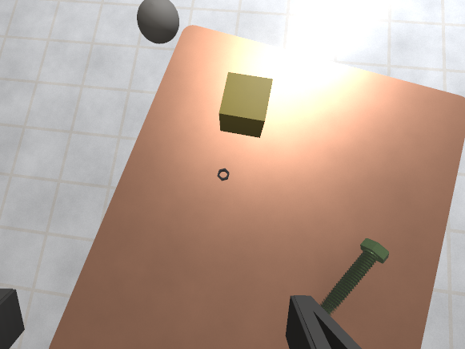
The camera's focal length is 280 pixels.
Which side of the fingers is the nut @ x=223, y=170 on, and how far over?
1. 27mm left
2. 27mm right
2. 27mm right
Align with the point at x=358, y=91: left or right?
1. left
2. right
2. right
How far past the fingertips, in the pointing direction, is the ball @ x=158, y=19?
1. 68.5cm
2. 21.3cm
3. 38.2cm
2. 21.3cm
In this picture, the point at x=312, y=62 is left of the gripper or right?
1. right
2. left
1. right
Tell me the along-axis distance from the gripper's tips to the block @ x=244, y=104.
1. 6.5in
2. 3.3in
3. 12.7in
1. 6.5in
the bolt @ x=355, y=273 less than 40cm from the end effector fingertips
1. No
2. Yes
2. Yes
